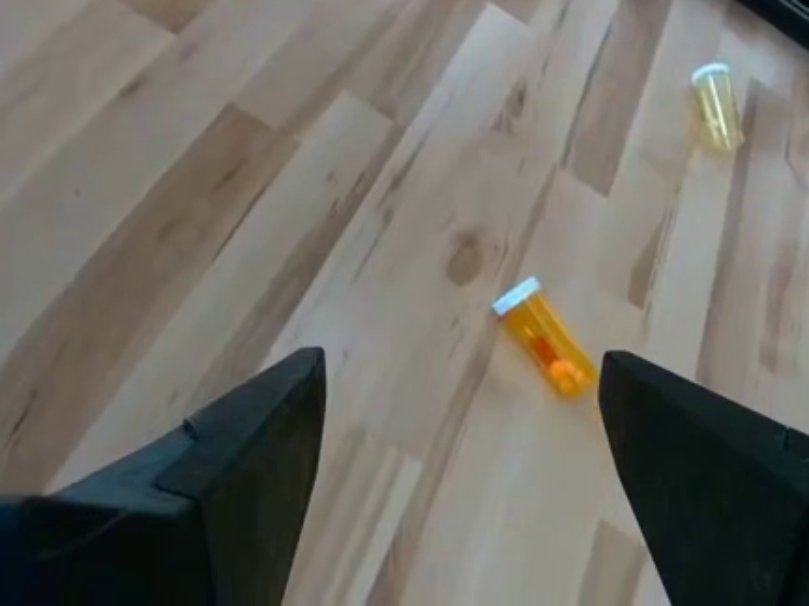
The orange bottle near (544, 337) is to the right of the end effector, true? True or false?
true
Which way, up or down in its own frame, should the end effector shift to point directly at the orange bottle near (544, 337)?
down
